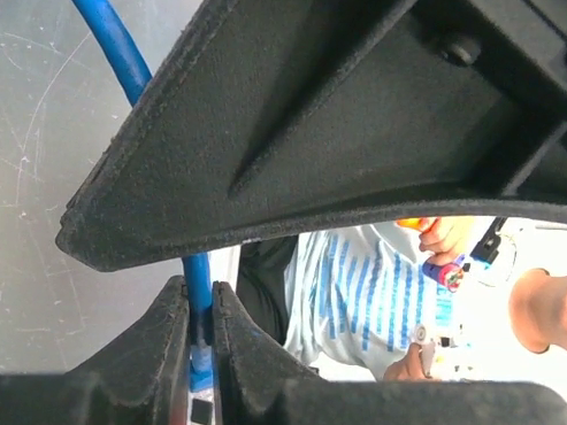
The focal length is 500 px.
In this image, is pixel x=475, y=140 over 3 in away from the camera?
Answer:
Yep
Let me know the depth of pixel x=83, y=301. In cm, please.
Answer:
About 42.5 cm
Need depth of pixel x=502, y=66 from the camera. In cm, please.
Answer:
About 8.9 cm
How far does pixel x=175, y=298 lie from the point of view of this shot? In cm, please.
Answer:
About 11.7 cm
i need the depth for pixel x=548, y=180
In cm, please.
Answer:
About 10.6 cm
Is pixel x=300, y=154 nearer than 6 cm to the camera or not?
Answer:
Nope
